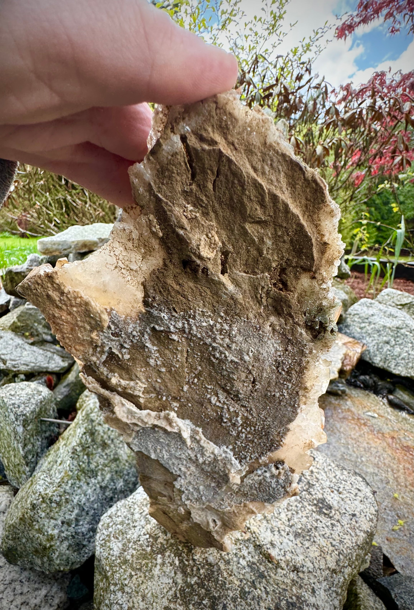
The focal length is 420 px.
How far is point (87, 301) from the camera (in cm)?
54.4
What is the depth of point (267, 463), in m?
0.652
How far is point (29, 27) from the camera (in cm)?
45.6
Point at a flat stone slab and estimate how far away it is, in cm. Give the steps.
Pixel: (76, 239)
Endpoints: (37, 248), (111, 229)
Size in the image = √((111 - 37)² + (248 - 229)²) = 76 px
Physical size ≈ 32.0 cm
Distance = focal length · physical size / size in the image = 420 · 32.0 / 76 = 176.8 cm
